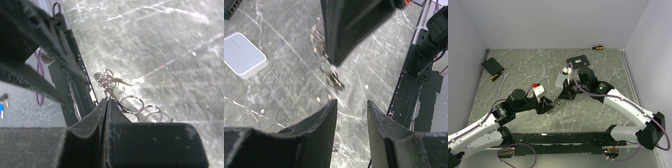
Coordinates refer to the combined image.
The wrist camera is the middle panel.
Query: Which way to the small white box at x=240, y=54 from the tool tip, left or right?
Result: left
Query: Going 7.6 cm along the direction the fingers point: short of the small white box at x=240, y=54 still? Return a boolean.
Result: True
